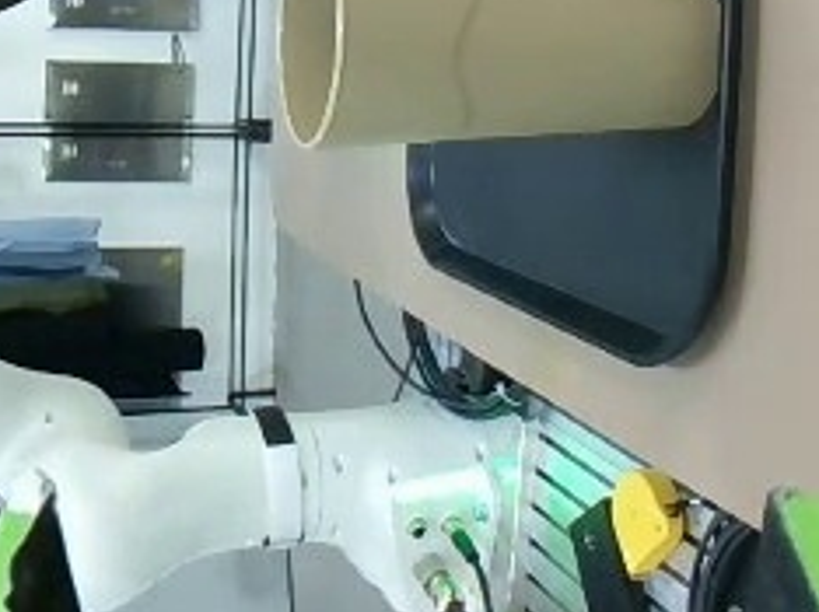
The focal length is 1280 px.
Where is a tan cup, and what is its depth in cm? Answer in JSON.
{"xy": [425, 36], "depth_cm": 42.7}
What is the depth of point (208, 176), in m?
4.42
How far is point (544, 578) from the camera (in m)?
0.94
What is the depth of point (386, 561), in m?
0.99
